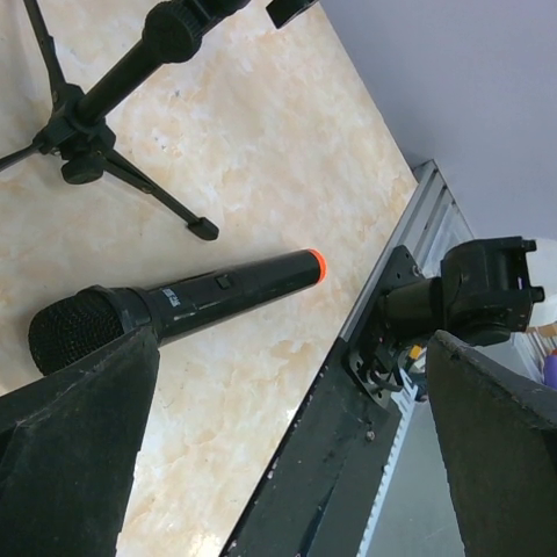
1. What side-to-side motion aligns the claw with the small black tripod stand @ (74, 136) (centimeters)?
11.5 centimeters left
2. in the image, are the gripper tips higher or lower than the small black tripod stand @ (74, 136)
Lower
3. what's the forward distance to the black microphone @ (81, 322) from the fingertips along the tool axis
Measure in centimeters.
5.9 centimeters
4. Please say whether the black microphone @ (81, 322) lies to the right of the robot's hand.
Nope
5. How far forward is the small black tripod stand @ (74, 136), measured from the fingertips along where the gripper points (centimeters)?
15.2 centimeters
